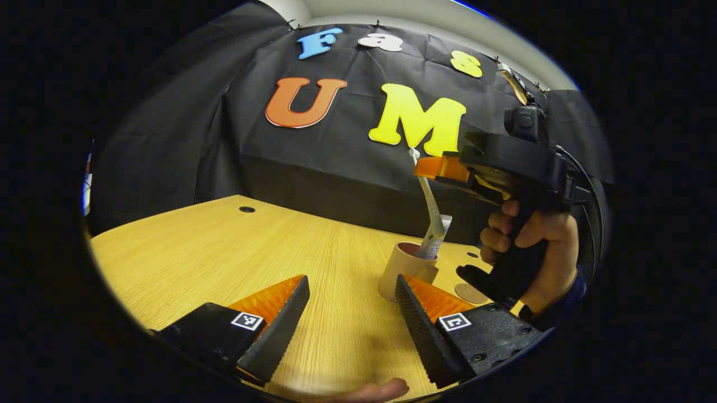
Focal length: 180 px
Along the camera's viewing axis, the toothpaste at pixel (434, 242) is 22.3 cm out.
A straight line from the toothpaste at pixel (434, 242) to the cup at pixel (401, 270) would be 6.5 cm long.
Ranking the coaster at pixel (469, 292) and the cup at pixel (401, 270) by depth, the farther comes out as the coaster.
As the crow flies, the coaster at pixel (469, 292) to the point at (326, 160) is 58.4 cm.
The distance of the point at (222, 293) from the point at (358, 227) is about 50.6 cm.
